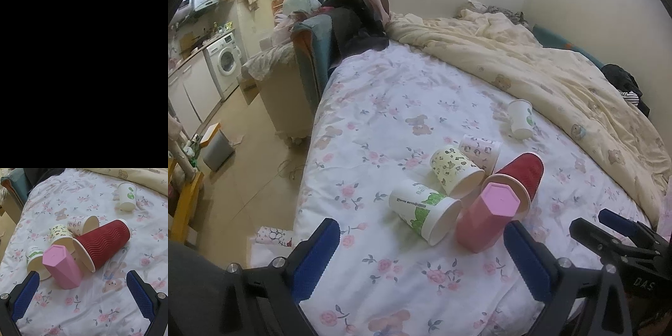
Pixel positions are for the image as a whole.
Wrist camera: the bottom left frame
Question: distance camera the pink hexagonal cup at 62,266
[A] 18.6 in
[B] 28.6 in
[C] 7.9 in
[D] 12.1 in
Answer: [C]

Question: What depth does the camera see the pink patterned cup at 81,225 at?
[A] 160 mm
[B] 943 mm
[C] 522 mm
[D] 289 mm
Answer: [D]

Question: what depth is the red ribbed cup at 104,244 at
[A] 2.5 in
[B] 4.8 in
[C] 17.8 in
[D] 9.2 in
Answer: [D]

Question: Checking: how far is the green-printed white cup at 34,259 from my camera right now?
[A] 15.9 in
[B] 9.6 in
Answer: [B]

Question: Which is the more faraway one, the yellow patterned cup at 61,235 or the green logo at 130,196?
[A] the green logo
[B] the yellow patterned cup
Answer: [A]

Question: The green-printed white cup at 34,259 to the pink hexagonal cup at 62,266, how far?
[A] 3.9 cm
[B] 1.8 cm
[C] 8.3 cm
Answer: [C]

